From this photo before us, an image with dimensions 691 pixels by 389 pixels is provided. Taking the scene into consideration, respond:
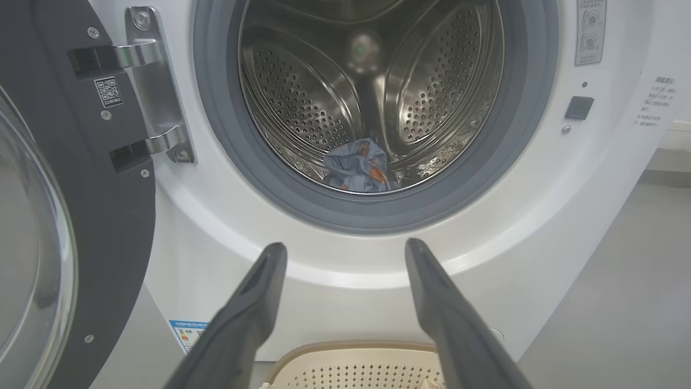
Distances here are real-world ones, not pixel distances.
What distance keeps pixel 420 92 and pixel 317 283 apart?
15.86 inches

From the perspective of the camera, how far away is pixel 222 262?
1.170 feet

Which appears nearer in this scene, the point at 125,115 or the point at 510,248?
the point at 125,115

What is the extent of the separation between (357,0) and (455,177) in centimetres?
34.0

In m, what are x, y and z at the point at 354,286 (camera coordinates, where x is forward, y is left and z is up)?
(0.380, -0.012, -0.118)

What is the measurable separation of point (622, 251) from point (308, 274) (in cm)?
88.3

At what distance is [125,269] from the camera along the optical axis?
25.3 cm

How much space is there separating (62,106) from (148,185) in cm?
8.8

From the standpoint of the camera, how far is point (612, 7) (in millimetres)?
222

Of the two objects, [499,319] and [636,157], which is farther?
[499,319]

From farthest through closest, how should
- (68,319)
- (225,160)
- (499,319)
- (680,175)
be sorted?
(680,175) > (499,319) > (225,160) > (68,319)

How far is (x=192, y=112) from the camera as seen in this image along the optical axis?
27.9 cm

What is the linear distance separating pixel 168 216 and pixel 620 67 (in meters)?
0.460

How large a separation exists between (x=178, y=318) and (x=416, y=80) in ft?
1.831

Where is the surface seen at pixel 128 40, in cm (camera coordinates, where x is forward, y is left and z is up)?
(23.7, 17.5, 12.5)

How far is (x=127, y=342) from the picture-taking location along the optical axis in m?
0.526

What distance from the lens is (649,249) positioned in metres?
0.761

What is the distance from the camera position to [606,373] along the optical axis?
1.572 ft

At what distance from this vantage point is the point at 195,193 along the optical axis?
325 millimetres

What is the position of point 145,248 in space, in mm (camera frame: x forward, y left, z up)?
(267, 179, -48)

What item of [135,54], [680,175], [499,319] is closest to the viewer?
[135,54]

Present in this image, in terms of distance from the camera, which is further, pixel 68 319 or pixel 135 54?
pixel 135 54

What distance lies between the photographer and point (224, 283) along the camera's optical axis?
377mm
